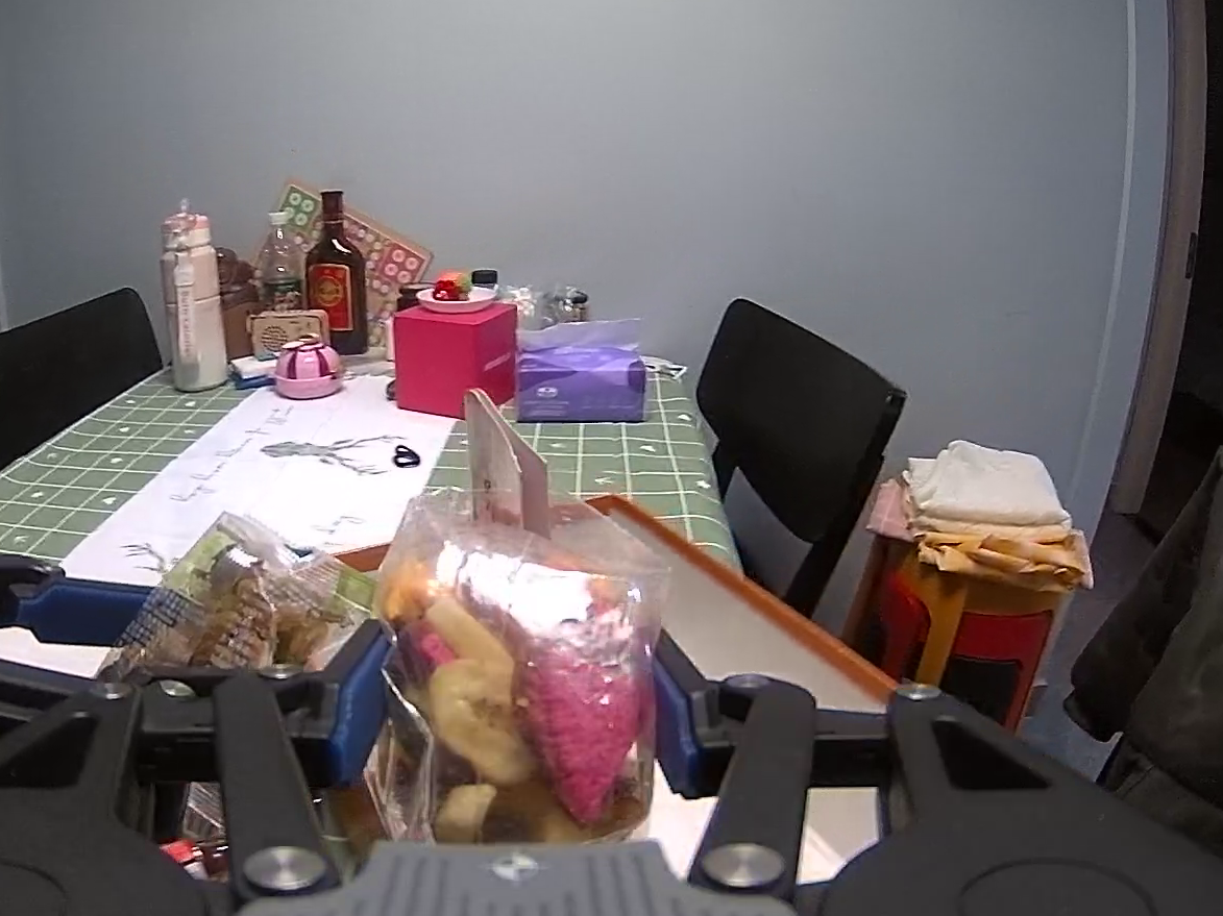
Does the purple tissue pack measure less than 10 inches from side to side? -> yes
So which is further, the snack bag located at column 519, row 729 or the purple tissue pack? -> the purple tissue pack
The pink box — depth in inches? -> approximately 35.3 inches
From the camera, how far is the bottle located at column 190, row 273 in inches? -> approximately 37.6 inches
